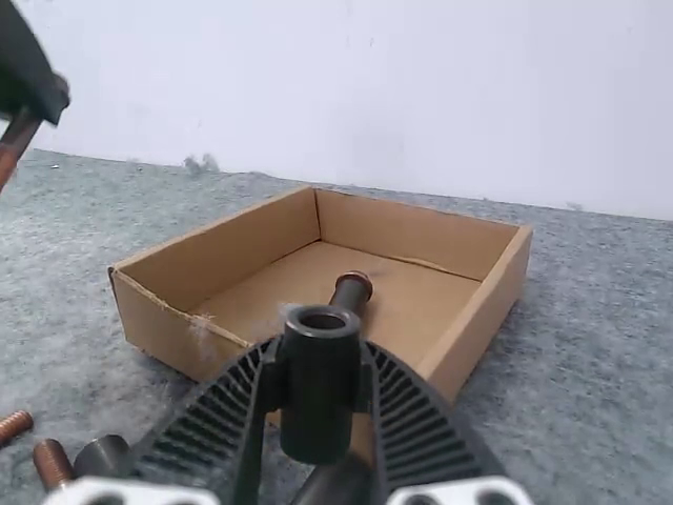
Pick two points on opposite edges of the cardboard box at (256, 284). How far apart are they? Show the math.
True span ≈ 19.0 cm
Edges: (109, 274), (513, 303)
Span in pixels = √((513 − 109)² + (303 − 274)²) = 405 px
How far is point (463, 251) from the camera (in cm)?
27.4
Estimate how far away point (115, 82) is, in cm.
48.8
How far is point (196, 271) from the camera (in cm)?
25.3
